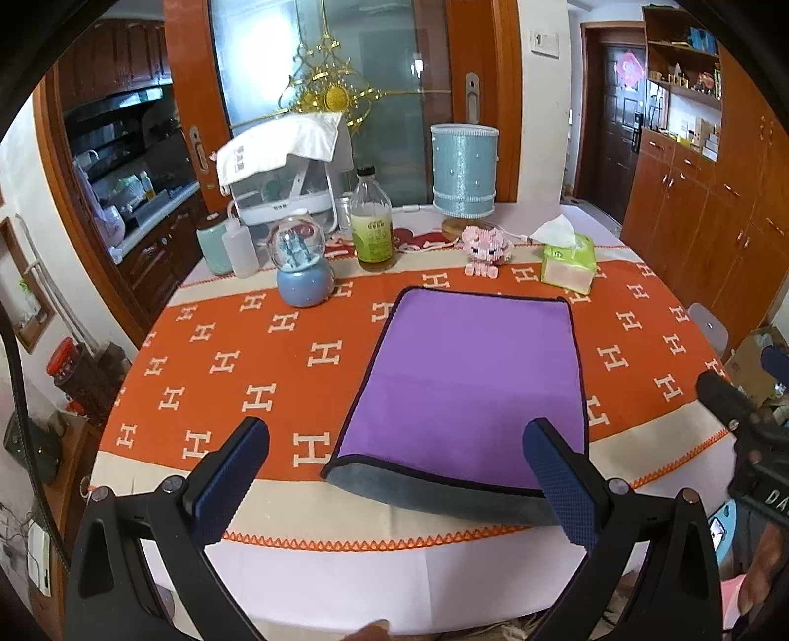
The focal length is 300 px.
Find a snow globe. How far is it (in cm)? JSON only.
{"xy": [304, 267], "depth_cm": 46.6}
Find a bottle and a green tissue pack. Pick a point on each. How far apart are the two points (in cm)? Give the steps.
Bottle: at (374, 222), depth ≈ 48.8 cm
Green tissue pack: at (570, 259), depth ≈ 45.3 cm
Offset in the image plane ≈ 34.6 cm
Depth offset = 48.8 − 45.3 = 3.5 cm
Straight-line distance = √(offset in the image plane² + depth offset²) = √(34.6² + 3.5²) = 34.8 cm
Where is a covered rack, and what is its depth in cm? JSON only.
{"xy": [286, 168], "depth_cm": 57.9}
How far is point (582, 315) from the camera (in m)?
0.44
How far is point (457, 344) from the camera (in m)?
0.41
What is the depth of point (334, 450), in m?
0.32
